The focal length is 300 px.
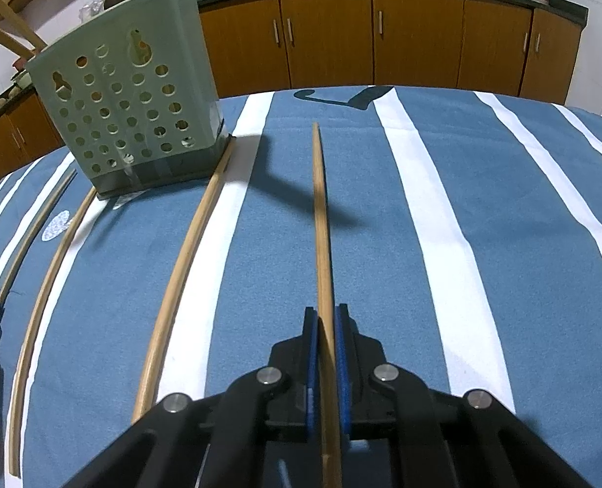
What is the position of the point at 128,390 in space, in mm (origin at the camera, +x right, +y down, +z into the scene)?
(-89, 73, 122)

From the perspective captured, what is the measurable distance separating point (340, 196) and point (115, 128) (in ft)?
0.572

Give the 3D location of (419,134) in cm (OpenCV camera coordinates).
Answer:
(10.0, -9.4, 23.2)

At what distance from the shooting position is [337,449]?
9.7 centimetres

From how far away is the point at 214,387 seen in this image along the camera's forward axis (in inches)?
4.77

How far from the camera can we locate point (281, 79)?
49.94 inches

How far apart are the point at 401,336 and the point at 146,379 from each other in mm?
121

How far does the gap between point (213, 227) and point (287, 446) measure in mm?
134

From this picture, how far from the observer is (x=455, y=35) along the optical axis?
1007 millimetres

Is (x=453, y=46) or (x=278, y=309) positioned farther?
(x=453, y=46)

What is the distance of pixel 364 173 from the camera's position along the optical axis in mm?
204

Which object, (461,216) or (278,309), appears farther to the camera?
(461,216)

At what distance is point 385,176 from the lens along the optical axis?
19.9 cm

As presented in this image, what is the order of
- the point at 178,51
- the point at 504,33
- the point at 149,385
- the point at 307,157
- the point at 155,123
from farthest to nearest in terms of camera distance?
the point at 504,33 > the point at 307,157 > the point at 155,123 > the point at 178,51 > the point at 149,385

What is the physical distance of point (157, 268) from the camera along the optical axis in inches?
6.72

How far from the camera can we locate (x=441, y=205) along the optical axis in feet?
0.574

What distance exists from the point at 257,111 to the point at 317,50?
3.704 feet

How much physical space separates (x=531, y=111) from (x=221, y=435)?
414 mm

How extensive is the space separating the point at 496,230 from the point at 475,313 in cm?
6.2

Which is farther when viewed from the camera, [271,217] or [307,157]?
[307,157]

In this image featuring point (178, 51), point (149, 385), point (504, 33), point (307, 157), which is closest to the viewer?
point (149, 385)

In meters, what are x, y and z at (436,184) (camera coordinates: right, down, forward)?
(0.092, -0.041, 0.189)

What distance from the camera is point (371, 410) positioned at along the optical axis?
0.067 metres
